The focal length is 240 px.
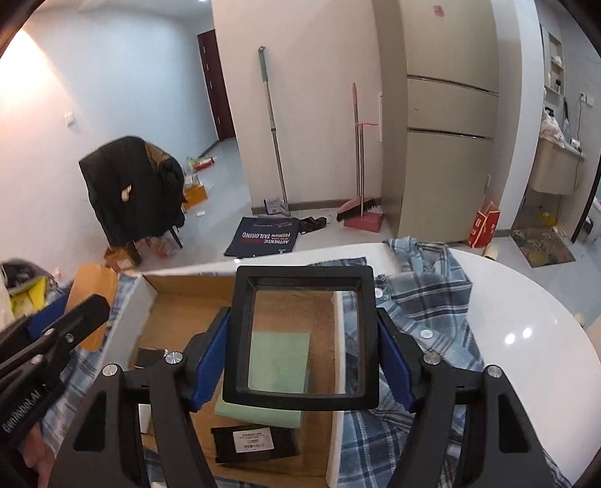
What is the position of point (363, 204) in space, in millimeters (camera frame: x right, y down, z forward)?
(392, -245, 1442)

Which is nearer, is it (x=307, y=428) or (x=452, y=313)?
(x=307, y=428)

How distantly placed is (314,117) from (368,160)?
0.443m

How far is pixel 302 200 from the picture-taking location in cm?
169.8

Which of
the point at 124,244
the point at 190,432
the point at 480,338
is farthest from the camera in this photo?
the point at 124,244

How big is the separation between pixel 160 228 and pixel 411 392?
155.3 cm

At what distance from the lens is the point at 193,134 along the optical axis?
10.009 ft

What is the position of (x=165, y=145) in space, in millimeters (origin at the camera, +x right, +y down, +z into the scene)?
(-1642, -1217, 2383)

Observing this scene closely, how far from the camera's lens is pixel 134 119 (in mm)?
1766

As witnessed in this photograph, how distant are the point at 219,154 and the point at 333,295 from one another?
3.563 m

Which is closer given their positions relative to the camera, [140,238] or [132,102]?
[140,238]

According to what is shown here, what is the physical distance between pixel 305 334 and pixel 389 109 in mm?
1312

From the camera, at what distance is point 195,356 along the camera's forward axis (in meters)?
0.074

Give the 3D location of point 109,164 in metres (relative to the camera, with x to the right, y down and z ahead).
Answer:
(-1.081, -0.461, 0.971)

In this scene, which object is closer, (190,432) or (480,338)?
(190,432)

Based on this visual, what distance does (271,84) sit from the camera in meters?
1.187

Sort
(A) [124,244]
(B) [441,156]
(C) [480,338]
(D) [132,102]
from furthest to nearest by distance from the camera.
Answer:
(D) [132,102]
(A) [124,244]
(B) [441,156]
(C) [480,338]

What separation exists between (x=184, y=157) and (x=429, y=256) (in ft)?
10.984

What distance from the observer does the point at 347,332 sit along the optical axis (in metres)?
0.211

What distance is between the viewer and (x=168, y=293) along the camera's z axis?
26.8cm

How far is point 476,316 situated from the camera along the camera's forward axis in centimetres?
20.8

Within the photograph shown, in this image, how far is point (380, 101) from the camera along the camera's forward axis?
1.204m

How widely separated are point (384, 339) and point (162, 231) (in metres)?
1.569
